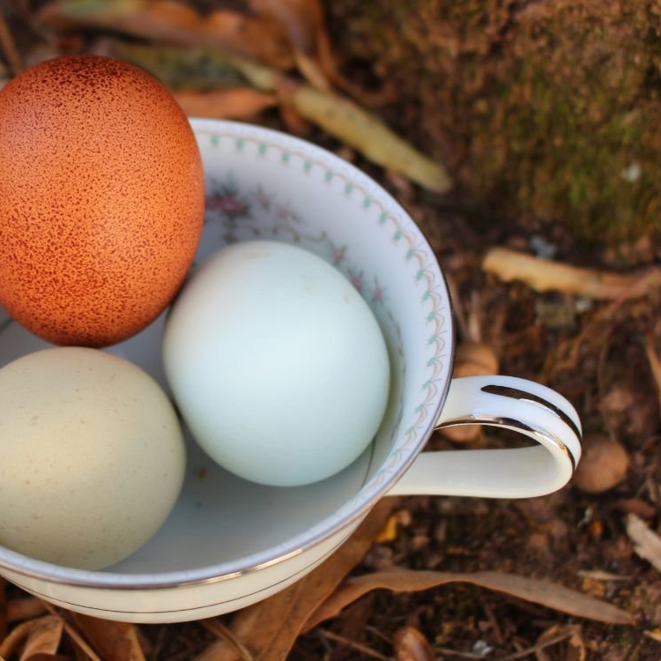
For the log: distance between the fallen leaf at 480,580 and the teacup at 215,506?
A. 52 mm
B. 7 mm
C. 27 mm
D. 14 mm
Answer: A.
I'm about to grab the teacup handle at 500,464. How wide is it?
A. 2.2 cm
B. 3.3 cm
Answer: A.
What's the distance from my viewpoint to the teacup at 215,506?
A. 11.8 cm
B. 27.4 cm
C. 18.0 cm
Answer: B.
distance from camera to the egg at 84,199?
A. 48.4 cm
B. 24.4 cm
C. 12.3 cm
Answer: B.
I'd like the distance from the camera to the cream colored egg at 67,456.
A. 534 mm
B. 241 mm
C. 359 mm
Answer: B.
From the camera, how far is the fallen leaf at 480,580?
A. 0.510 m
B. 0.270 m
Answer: B.
